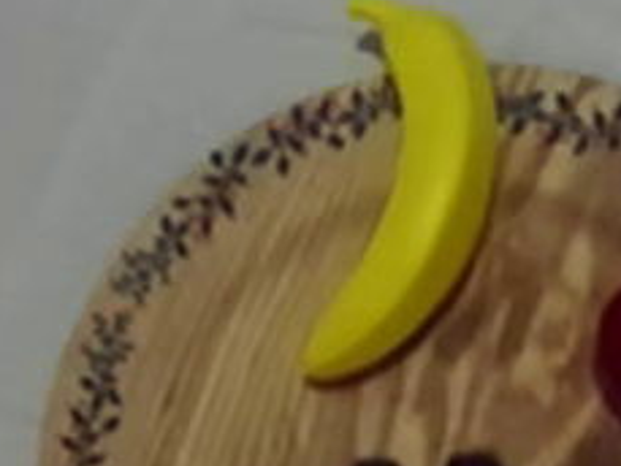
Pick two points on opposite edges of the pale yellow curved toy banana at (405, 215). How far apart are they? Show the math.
Actual size ≈ 13.8 cm
Edges: (387, 355), (432, 11)
Apparent size = √((432 − 387)² + (355 − 11)²) = 347 px
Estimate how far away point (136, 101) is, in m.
0.476
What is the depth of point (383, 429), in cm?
39.6
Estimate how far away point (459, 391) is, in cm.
39.4
